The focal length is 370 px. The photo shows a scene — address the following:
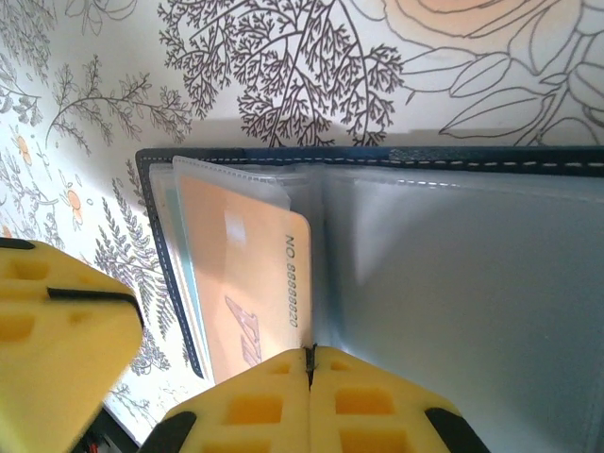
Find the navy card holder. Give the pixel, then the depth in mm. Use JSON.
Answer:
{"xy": [453, 302], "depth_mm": 78}

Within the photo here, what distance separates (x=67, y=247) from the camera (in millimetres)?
229

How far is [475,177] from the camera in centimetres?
6.9

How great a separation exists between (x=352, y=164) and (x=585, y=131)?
4.4 centimetres

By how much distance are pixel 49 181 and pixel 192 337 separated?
0.14 meters

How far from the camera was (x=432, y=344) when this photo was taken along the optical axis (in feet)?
0.28

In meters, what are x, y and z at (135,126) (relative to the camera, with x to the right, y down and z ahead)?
(-0.064, -0.038, 0.139)

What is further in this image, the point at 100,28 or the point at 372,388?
the point at 100,28

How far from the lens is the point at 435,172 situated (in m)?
0.07

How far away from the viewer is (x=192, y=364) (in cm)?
17.1

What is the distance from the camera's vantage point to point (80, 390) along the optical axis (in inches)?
3.48

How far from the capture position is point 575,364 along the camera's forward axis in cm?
6.7

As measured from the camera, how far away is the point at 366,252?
3.47 inches

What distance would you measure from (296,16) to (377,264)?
0.06 metres

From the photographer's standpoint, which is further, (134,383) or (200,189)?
(134,383)

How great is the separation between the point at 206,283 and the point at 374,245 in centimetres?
5.8

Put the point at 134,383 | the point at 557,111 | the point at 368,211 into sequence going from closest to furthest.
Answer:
the point at 557,111 → the point at 368,211 → the point at 134,383

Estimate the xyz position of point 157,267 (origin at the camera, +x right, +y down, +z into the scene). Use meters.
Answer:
(-0.067, 0.019, 0.166)
